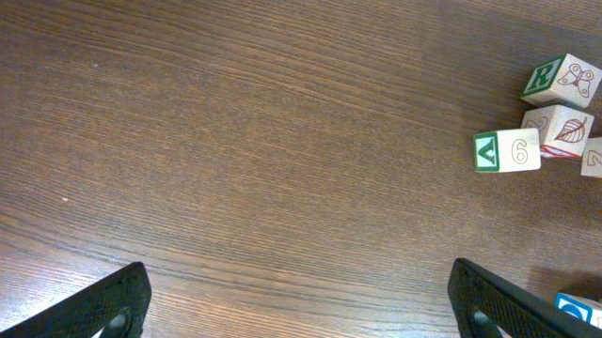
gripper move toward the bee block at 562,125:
189 mm right; 5 mm up; 140 mm forward.
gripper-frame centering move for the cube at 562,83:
189 mm right; 32 mm up.
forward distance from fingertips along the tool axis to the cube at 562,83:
154 mm.
